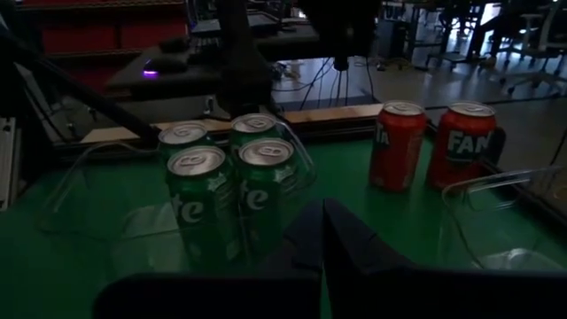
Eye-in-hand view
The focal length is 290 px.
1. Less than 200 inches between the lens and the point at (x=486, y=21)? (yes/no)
yes
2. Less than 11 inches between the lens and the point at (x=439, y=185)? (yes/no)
no
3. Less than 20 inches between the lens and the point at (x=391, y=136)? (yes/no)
yes
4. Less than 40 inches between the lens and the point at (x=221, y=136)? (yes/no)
yes
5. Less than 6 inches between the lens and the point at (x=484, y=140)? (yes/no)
no
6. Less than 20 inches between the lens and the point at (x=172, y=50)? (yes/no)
no
